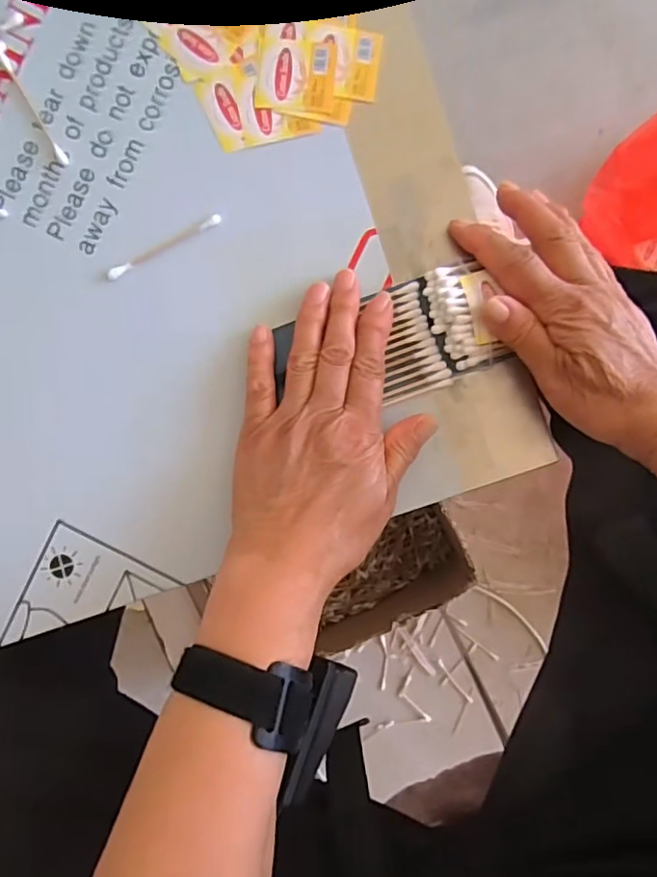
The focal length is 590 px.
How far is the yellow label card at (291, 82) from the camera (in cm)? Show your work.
Opposite edges: (258, 77), (335, 77)
Physical size ≈ 4.4 cm
Apparent size = 335 - 258 = 77 px
Distance = focal length * physical size / apparent size = 590 * 4.4 / 77 = 33.7 cm
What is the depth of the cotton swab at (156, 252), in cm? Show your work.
Opposite edges: (105, 278), (222, 217)
Physical size ≈ 7.7 cm
Apparent size = sqrt((222 - 105)^2 + (278 - 217)^2) = 132 px
Distance = focal length * physical size / apparent size = 590 * 7.7 / 132 = 34.4 cm
